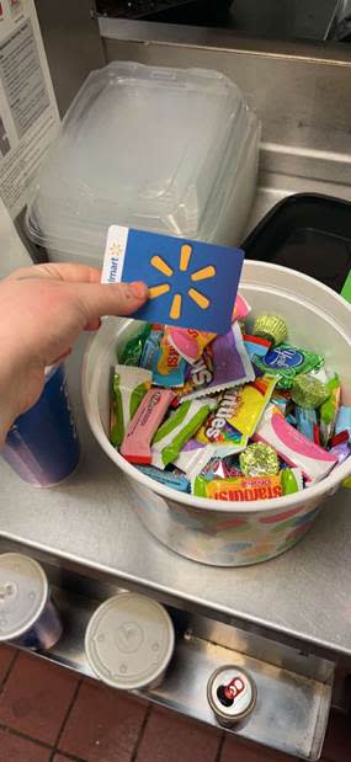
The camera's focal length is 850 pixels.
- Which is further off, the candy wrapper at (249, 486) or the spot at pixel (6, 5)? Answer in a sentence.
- Comparing the spot at pixel (6, 5) and the candy wrapper at (249, 486), the more distant object is the spot at pixel (6, 5).
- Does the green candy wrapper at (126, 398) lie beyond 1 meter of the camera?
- No
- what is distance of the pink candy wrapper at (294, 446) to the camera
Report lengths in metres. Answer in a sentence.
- The distance between the lens and the pink candy wrapper at (294, 446) is 0.608 meters.
